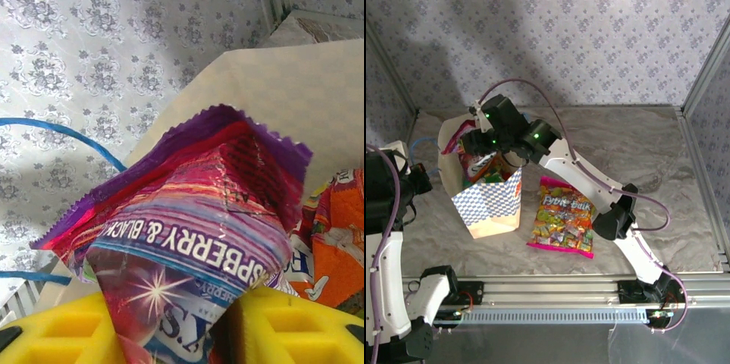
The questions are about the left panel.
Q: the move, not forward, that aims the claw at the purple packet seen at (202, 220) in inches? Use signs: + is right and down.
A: [0.1, -1.5]
